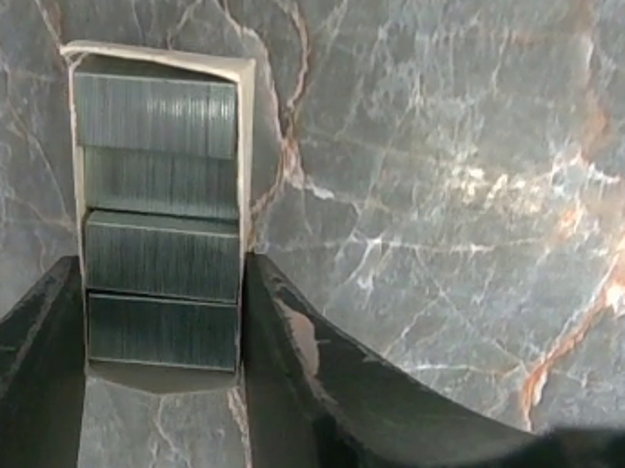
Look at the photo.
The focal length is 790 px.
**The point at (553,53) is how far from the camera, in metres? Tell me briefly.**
Close to 0.144 m.

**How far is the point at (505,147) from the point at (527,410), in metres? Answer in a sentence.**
They're about 0.057 m apart.

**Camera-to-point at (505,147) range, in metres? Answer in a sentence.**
That's 0.151 m.

